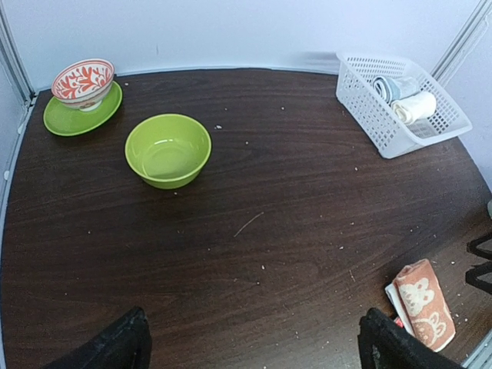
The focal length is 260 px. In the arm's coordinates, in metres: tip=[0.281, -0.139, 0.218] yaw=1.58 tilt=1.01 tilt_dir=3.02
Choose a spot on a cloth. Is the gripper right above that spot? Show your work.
Cloth: pixel (419, 300)
Spot straight below the gripper: (217, 334)
Gap right in the image ~ 0.266 m
Gap up in the image ~ 0.025 m
Image right, in the arm's axes = (cos(yaw), sin(yaw)) = (cos(1.58), sin(1.58)) = (-0.009, 1.000)
Image up, in the arm's axes = (-sin(yaw), cos(yaw)) = (-1.000, -0.009)
Move = gap right * image right + gap up * image up = 0.266 * (-0.009, 1.000) + 0.025 * (-1.000, -0.009) = (-0.027, 0.266) m
Target = tip + move = (0.281, -0.139) + (-0.027, 0.266) = (0.254, 0.127) m
Length of the move = sqrt((-0.027)**2 + 0.266**2) = 0.267 m
Lined up (within 0.02 m)? 0.267 >= 0.02, so no
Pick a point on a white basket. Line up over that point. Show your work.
White basket: pixel (395, 138)
Spot straight below the gripper: (217, 334)
Gap right in the image ~ 0.285 m
Gap up in the image ~ 0.297 m
Image right, in the arm's axes = (cos(yaw), sin(yaw)) = (cos(1.58), sin(1.58)) = (-0.009, 1.000)
Image up, in the arm's axes = (-sin(yaw), cos(yaw)) = (-1.000, -0.009)
Move = gap right * image right + gap up * image up = 0.285 * (-0.009, 1.000) + 0.297 * (-1.000, -0.009) = (-0.300, 0.282) m
Target = tip + move = (0.281, -0.139) + (-0.300, 0.282) = (-0.019, 0.143) m
Length of the move = sqrt((-0.300)**2 + 0.282**2) = 0.412 m
Lined up before moving (within 0.02 m)? 0.412 >= 0.02, so no
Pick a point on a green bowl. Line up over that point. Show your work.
Green bowl: pixel (167, 149)
Spot straight below the gripper: (217, 334)
Gap right in the image ~ -0.092 m
Gap up in the image ~ 0.241 m
Image right, in the arm's axes = (cos(yaw), sin(yaw)) = (cos(1.58), sin(1.58)) = (-0.009, 1.000)
Image up, in the arm's axes = (-sin(yaw), cos(yaw)) = (-1.000, -0.009)
Move = gap right * image right + gap up * image up = -0.092 * (-0.009, 1.000) + 0.241 * (-1.000, -0.009) = (-0.240, -0.094) m
Target = tip + move = (0.281, -0.139) + (-0.240, -0.094) = (0.041, -0.233) m
Length of the move = sqrt((-0.240)**2 + (-0.094)**2) = 0.258 m
Lined up before moving (within 0.02 m)? 0.258 >= 0.02, so no
